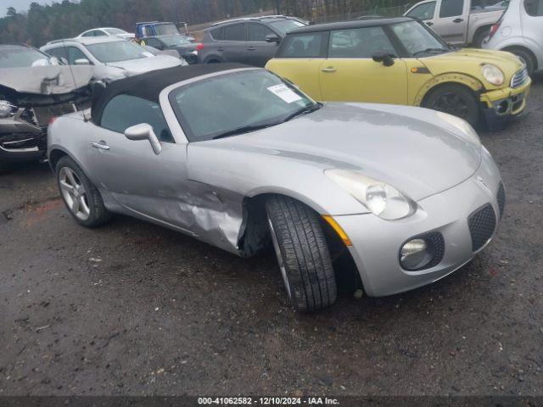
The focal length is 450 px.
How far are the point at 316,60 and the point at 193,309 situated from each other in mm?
4418

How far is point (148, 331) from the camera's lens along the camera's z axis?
271 centimetres

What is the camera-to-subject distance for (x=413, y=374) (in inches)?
85.8

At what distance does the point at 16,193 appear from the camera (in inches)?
219

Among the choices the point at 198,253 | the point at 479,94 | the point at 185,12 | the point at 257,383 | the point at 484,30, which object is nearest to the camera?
the point at 257,383

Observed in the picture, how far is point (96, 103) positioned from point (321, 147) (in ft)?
7.75

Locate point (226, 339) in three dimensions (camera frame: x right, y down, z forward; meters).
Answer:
(-0.26, 0.78, 2.56)

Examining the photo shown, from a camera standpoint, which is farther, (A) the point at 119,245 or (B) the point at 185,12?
(B) the point at 185,12

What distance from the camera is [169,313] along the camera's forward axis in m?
2.87

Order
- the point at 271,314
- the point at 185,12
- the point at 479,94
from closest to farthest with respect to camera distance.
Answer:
the point at 271,314, the point at 479,94, the point at 185,12

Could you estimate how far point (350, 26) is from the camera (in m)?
5.98

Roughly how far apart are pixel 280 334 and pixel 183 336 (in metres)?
0.58

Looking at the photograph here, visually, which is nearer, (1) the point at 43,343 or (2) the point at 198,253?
(1) the point at 43,343

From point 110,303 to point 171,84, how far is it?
169 cm

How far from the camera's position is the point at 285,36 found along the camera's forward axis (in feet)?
22.0

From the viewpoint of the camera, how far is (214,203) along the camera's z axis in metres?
2.93

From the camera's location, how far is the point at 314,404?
2100 mm

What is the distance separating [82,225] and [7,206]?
157 centimetres

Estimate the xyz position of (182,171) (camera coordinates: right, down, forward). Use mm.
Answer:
(-600, -215, 3035)

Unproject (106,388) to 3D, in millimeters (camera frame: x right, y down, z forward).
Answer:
(-855, 960, 2324)

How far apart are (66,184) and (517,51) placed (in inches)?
290

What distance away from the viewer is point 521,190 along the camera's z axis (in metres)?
3.93

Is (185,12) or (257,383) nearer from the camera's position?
(257,383)
